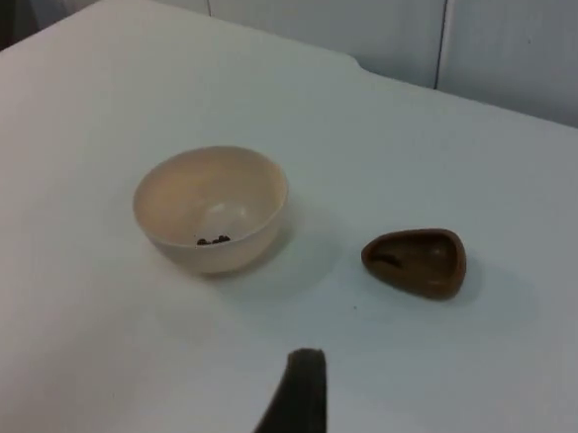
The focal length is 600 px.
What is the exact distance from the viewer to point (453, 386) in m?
0.476

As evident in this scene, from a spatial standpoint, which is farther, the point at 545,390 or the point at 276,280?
the point at 276,280

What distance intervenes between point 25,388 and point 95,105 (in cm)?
43.4

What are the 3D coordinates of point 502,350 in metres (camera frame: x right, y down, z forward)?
(0.176, 0.111, 0.499)

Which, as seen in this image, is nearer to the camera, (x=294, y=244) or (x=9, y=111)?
(x=294, y=244)

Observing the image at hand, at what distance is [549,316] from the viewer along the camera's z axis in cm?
52.1

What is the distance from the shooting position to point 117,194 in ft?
2.230

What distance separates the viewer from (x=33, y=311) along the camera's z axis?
561 millimetres

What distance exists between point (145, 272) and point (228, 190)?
0.392 feet

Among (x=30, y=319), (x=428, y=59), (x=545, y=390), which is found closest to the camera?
(x=545, y=390)

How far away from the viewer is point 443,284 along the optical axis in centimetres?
52.6

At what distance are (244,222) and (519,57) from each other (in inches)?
15.93

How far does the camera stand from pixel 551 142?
2.312 ft

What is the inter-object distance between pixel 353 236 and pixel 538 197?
203 millimetres

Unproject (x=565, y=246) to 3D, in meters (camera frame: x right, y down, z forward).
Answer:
(0.266, 0.029, 0.582)

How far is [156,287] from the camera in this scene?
0.575 m

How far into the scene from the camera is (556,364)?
1.594 ft

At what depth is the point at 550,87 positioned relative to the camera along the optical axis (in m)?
0.747

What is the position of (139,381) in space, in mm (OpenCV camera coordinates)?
(-123, 136, 498)

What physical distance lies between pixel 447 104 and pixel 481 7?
0.120 m

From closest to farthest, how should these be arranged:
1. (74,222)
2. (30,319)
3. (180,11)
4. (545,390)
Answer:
(545,390) < (30,319) < (74,222) < (180,11)

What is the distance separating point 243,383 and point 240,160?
22.9 cm

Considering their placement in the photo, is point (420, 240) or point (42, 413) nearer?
point (42, 413)
